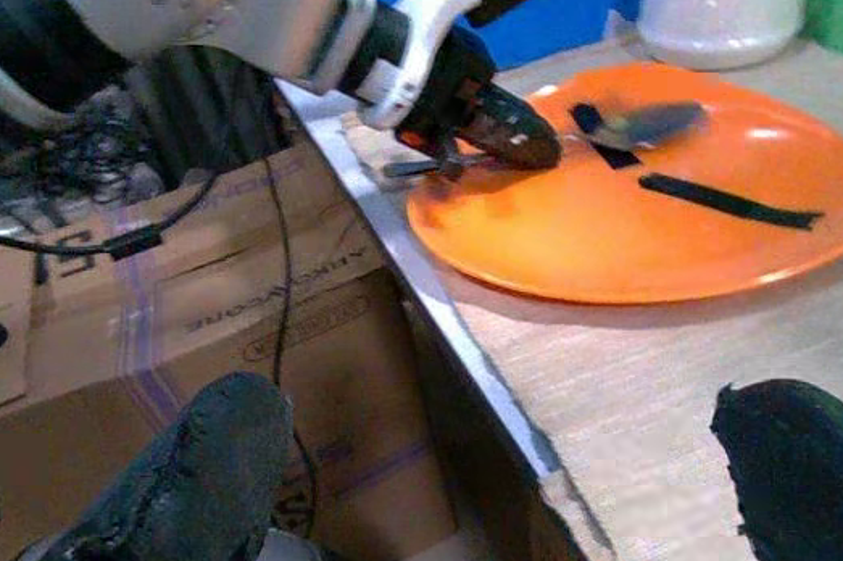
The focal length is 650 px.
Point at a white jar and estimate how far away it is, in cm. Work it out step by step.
Position in the image: (706, 18)
Edges: (639, 19), (803, 19)
Span in the image = 803 − 639 = 164 px
Actual span ≈ 11.3 cm
Distance = focal length × actual span / span in the image = 650 × 11.3 / 164 = 44.8 cm
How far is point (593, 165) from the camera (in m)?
0.386
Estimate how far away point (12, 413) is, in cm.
58.3
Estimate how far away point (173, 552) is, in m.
0.066
